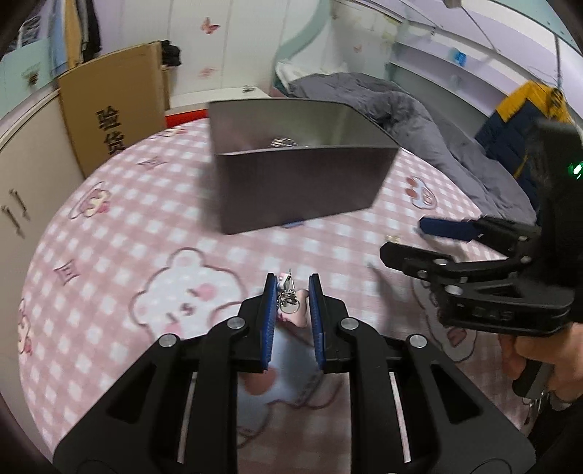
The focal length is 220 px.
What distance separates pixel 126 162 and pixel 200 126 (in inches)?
4.34

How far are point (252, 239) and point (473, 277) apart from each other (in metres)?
0.15

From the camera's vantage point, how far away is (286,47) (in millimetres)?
1261

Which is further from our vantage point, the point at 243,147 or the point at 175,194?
the point at 243,147

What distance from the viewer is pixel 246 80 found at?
1.37 meters

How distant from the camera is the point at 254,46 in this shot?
3.881 ft

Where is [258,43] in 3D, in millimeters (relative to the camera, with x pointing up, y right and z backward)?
(1266, -242, -1179)

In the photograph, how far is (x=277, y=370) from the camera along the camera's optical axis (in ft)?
0.34

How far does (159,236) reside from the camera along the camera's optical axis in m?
0.15

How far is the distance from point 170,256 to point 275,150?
0.10 meters

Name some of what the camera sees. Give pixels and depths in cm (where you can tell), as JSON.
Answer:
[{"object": "dark grey open box", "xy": [299, 186], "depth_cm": 15.0}, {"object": "cardboard box", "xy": [109, 106]}]

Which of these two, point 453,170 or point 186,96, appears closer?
point 453,170

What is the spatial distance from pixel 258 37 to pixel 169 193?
1.60 metres

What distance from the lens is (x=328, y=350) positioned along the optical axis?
0.07 meters

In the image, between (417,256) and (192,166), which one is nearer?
(417,256)

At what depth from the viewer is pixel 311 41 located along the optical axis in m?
1.28

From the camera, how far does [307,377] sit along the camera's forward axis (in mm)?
104

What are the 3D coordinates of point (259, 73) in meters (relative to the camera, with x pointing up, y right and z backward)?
(1.116, -0.250, -1.368)
